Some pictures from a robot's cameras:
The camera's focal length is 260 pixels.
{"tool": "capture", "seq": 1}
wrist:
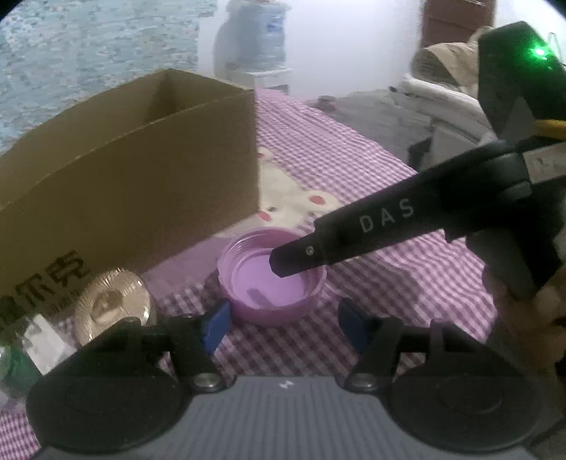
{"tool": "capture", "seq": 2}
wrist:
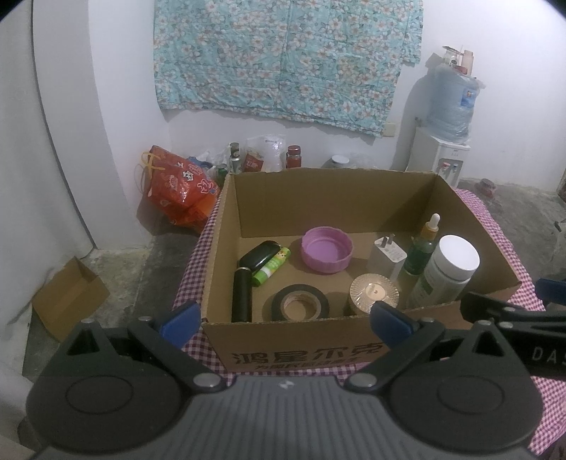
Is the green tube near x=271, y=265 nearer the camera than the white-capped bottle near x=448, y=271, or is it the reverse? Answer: Of the green tube near x=271, y=265 and the white-capped bottle near x=448, y=271, the shallower in depth is the white-capped bottle.
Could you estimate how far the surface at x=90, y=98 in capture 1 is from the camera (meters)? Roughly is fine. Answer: The distance between the lens and the surface at x=90, y=98 in capture 1 is 0.22m.
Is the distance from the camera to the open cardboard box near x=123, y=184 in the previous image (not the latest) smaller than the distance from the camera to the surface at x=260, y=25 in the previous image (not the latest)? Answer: yes
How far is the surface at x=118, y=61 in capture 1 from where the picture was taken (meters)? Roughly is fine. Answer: In camera coordinates, the surface at x=118, y=61 in capture 1 has a depth of 0.88m.
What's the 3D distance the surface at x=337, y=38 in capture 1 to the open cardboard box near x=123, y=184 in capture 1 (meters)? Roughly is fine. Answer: The actual distance between the surface at x=337, y=38 in capture 1 and the open cardboard box near x=123, y=184 in capture 1 is close to 2.07m.
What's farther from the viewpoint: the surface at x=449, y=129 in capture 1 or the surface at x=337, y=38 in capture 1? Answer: Between the surface at x=337, y=38 in capture 1 and the surface at x=449, y=129 in capture 1, the one that lies farther from the camera is the surface at x=337, y=38 in capture 1.
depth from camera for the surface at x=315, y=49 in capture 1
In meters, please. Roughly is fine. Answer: The range from the camera to the surface at x=315, y=49 in capture 1 is 1.51m.
